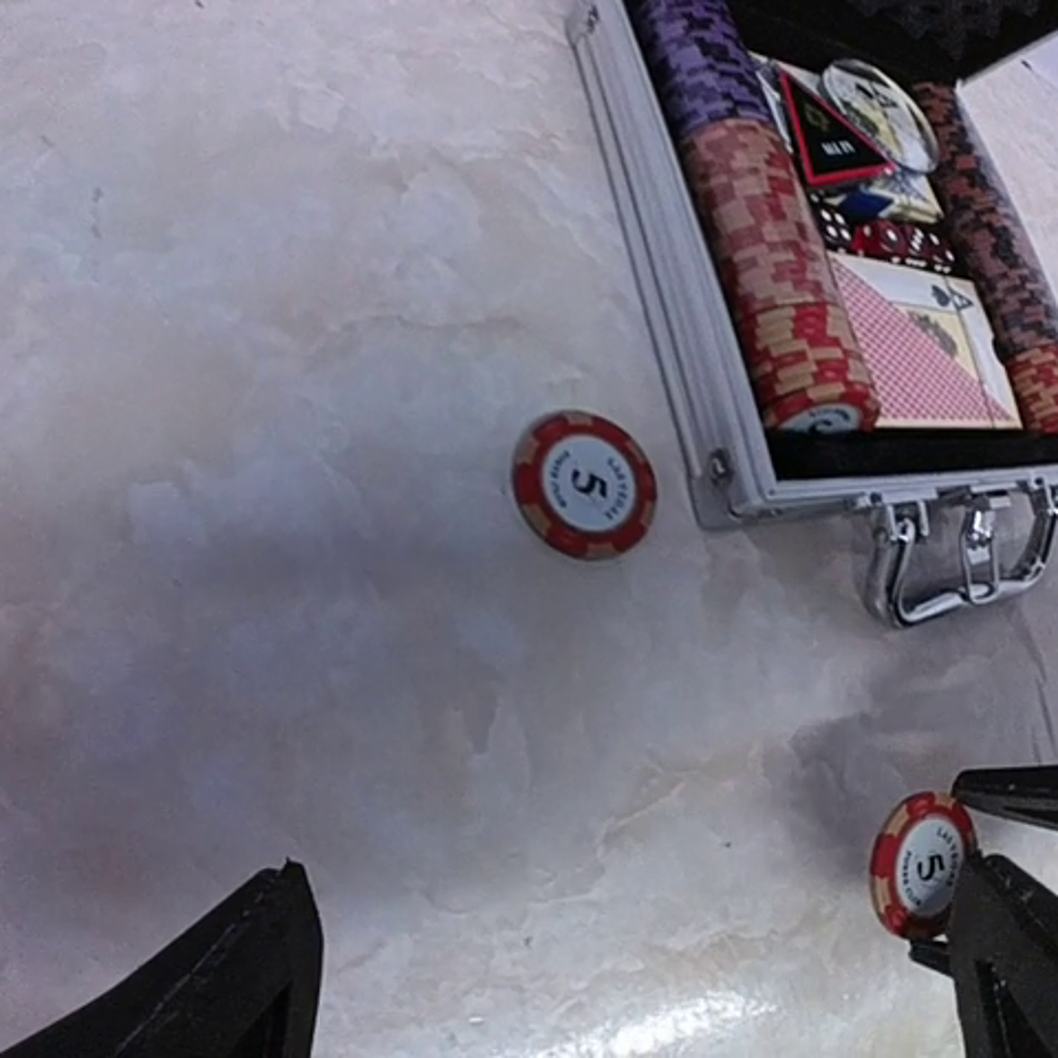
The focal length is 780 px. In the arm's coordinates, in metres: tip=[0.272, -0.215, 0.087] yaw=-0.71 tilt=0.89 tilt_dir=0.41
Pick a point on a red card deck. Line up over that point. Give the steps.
Red card deck: at (918, 353)
Where the gripper would land: (459, 860)
Error right in the image ≈ 0.143 m
Error up in the image ≈ 0.152 m
Image right, in the arm's axes = (cos(yaw), sin(yaw)) = (cos(-0.71), sin(-0.71)) = (0.758, -0.652)
Image up, in the arm's axes = (-sin(yaw), cos(yaw)) = (0.652, 0.758)
Move = error right × image right + error up × image up = 0.143 × (0.758, -0.652) + 0.152 × (0.652, 0.758) = (0.207, 0.022) m
Goal = tip + move = (0.272, -0.215) + (0.207, 0.022) = (0.479, -0.193) m
Length of the move = √(0.207² + 0.022²) = 0.208 m
Lined up before moving (within 0.02 m)? 0.208 ≥ 0.02, so no
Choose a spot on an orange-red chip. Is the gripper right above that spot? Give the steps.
Orange-red chip: at (924, 865)
Where the gripper would land: (459, 860)
Error right in the image ≈ 0.106 m
Error up in the image ≈ -0.008 m
Image right, in the arm's axes = (cos(yaw), sin(yaw)) = (cos(-0.71), sin(-0.71)) = (0.758, -0.652)
Image up, in the arm's axes = (-sin(yaw), cos(yaw)) = (0.652, 0.758)
Move = error right × image right + error up × image up = 0.106 × (0.758, -0.652) + (-0.008) × (0.652, 0.758) = (0.075, -0.075) m
Goal = tip + move = (0.272, -0.215) + (0.075, -0.075) = (0.347, -0.290) m
Length of the move = √(0.075² + (-0.075)²) = 0.106 m
Lined up (within 0.02 m)? 0.106 ≥ 0.02, so no
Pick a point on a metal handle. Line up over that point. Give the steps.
Metal handle: at (968, 552)
Where the gripper would land: (459, 860)
Error right in the image ≈ 0.165 m
Error up in the image ≈ 0.086 m
Image right, in the arm's axes = (cos(yaw), sin(yaw)) = (cos(-0.71), sin(-0.71)) = (0.758, -0.652)
Image up, in the arm's axes = (-sin(yaw), cos(yaw)) = (0.652, 0.758)
Move = error right × image right + error up × image up = 0.165 × (0.758, -0.652) + 0.086 × (0.652, 0.758) = (0.181, -0.042) m
Goal = tip + move = (0.272, -0.215) + (0.181, -0.042) = (0.453, -0.257) m
Length of the move = √(0.181² + (-0.042)²) = 0.186 m
Lined up before moving (within 0.02 m)? 0.186 ≥ 0.02, so no
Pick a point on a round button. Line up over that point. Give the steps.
Round button: at (878, 100)
Where the gripper would land: (459, 860)
Error right in the image ≈ 0.149 m
Error up in the image ≈ 0.277 m
Image right, in the arm's axes = (cos(yaw), sin(yaw)) = (cos(-0.71), sin(-0.71)) = (0.758, -0.652)
Image up, in the arm's axes = (-sin(yaw), cos(yaw)) = (0.652, 0.758)
Move = error right × image right + error up × image up = 0.149 × (0.758, -0.652) + 0.277 × (0.652, 0.758) = (0.294, 0.113) m
Goal = tip + move = (0.272, -0.215) + (0.294, 0.113) = (0.566, -0.102) m
Length of the move = √(0.294² + 0.113²) = 0.315 m
Lined up before moving (within 0.02 m)? 0.315 ≥ 0.02, so no
